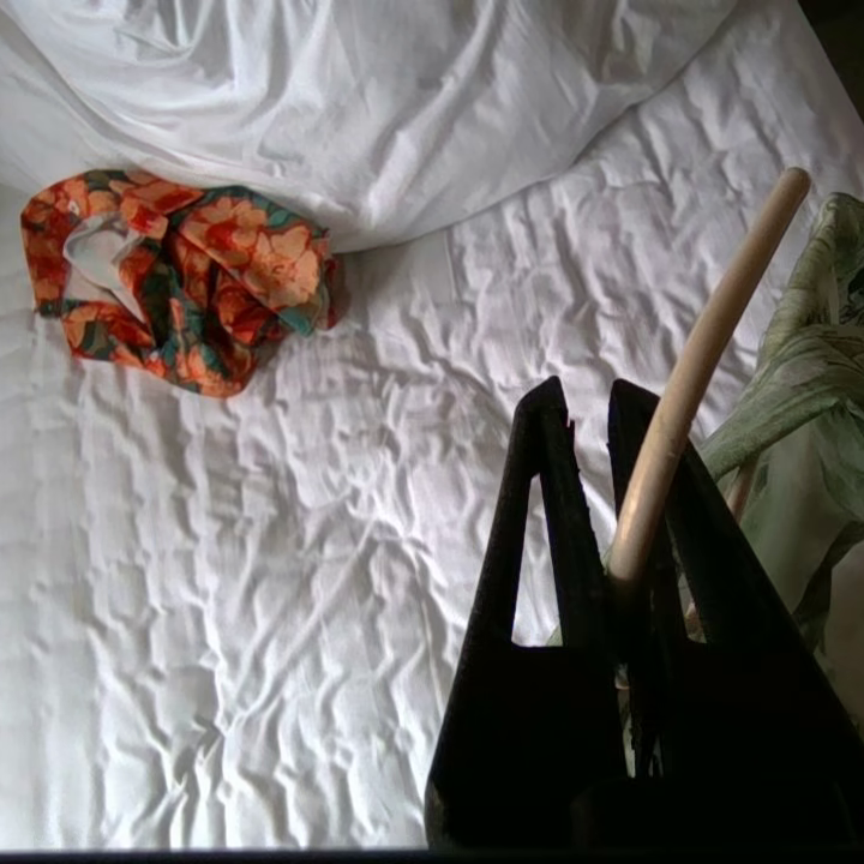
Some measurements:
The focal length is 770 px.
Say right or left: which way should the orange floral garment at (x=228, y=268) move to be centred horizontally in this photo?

right

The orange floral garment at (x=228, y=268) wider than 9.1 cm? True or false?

true

